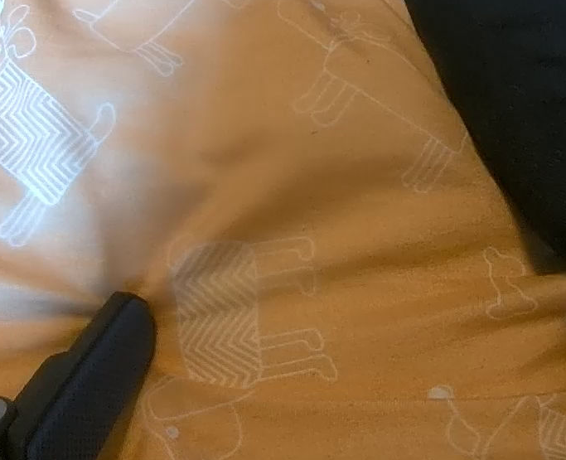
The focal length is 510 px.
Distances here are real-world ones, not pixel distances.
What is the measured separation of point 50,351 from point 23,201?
3.2cm

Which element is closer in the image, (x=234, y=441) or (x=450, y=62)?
(x=234, y=441)

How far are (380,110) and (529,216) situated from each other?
4.5 cm

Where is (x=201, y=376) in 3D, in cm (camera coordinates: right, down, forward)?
(-1.7, 3.0, 10.0)

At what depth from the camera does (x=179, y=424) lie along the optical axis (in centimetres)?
9.5

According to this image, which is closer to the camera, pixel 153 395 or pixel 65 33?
pixel 153 395

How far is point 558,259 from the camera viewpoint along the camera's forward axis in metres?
0.11

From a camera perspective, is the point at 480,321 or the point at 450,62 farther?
the point at 450,62

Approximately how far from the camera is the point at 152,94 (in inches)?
4.63

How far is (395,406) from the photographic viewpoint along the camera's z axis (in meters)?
0.09

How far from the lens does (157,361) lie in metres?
0.10

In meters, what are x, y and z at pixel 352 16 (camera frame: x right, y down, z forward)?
(0.020, -0.064, 0.144)

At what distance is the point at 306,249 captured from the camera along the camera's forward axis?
0.11 m

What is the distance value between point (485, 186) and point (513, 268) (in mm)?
21

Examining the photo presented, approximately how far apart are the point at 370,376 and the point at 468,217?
0.04 meters

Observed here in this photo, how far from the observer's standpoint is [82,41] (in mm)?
123

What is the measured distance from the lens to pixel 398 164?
116 mm

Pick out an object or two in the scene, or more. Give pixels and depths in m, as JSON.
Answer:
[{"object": "orange bedspread", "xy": [42, 20], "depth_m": 0.125}]
